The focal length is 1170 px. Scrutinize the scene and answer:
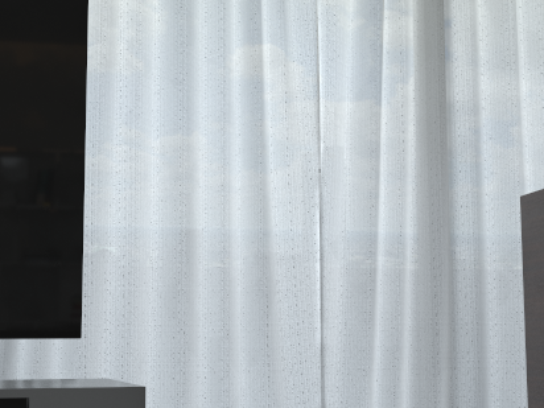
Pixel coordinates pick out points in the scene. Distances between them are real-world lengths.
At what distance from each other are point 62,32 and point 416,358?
74.6 inches

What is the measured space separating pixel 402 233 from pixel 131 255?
0.86 m

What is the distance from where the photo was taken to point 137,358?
3516 millimetres

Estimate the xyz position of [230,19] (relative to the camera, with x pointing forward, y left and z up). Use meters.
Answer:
(3.72, 0.13, 0.59)

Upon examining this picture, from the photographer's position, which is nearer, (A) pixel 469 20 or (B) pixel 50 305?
(B) pixel 50 305

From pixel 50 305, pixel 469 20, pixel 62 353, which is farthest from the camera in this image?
pixel 469 20

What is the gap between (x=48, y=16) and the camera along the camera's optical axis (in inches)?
88.6

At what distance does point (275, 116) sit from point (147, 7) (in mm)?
530

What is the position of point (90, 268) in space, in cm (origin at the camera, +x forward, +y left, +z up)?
(349, 54, -19)

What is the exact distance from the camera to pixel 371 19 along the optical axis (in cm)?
376

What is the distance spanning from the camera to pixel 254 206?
3623 mm

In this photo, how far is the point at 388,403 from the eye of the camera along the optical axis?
3.66 meters

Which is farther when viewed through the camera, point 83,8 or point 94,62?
point 94,62

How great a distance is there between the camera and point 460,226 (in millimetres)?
3804

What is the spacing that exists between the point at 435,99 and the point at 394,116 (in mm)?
146

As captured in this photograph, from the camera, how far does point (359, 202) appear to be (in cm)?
372

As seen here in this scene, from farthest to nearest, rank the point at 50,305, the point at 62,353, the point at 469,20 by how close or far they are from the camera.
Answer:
the point at 469,20 > the point at 62,353 > the point at 50,305

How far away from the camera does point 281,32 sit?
3719mm

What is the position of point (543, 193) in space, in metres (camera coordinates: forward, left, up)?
(2.92, -0.68, 0.03)

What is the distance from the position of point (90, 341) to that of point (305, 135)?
928 millimetres

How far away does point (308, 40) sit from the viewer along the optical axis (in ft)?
12.3

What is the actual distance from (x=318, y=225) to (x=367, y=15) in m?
0.71
